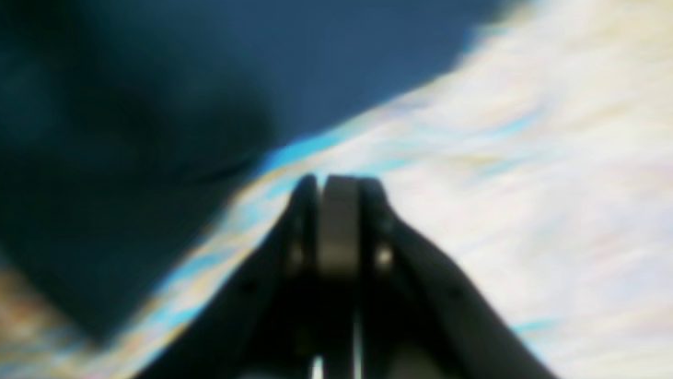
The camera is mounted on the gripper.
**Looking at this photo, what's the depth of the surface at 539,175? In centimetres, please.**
around 20.5 cm

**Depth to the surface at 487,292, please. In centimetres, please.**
around 19.7 cm

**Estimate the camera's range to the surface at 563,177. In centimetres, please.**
around 20.7 cm

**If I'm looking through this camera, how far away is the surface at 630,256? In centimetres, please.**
around 20.9 cm

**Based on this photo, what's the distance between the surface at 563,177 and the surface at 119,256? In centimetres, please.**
around 17.5 cm

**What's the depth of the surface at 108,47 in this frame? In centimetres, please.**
around 18.3 cm

